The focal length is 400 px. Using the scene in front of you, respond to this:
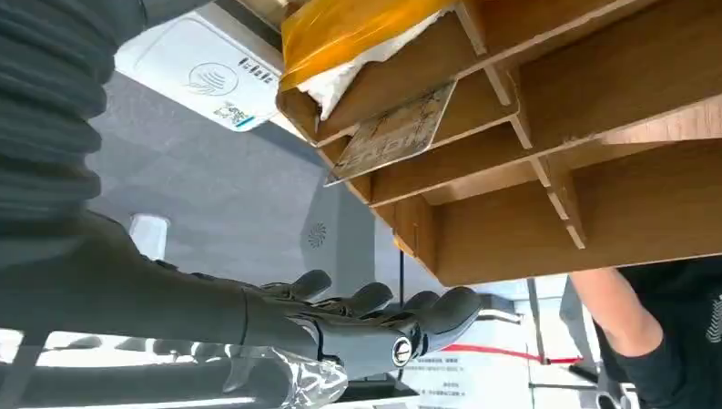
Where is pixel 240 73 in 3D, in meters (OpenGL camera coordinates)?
(-0.072, 0.079, -0.237)

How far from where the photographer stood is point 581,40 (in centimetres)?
18.0

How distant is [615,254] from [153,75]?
0.284 m

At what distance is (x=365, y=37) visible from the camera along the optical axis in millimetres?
168

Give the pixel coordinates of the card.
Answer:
[397, 134]

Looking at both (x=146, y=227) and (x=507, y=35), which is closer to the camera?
(x=507, y=35)

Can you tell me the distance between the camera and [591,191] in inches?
8.86

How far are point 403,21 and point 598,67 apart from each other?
0.290ft

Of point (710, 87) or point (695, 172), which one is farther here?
point (695, 172)

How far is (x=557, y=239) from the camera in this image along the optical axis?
0.229 metres

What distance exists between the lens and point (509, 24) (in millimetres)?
150

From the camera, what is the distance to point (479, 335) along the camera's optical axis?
522.0cm

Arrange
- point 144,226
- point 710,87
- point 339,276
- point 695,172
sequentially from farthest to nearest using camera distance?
1. point 144,226
2. point 339,276
3. point 695,172
4. point 710,87

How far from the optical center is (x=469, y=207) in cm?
27.4

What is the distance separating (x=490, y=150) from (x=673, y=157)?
0.332ft

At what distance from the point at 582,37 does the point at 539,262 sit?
123 millimetres

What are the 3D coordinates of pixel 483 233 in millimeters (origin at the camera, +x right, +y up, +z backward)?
(81, -19, -260)

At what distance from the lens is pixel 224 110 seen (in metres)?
0.271
